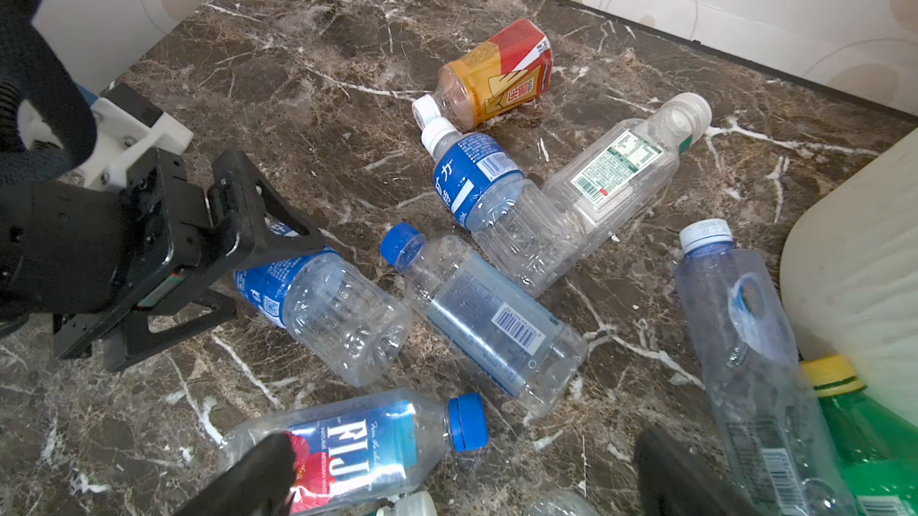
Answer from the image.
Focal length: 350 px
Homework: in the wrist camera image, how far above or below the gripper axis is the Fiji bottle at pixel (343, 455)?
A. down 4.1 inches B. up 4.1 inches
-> A
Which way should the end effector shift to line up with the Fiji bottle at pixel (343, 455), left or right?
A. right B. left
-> B
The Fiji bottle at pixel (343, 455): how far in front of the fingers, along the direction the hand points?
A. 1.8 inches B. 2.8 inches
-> B
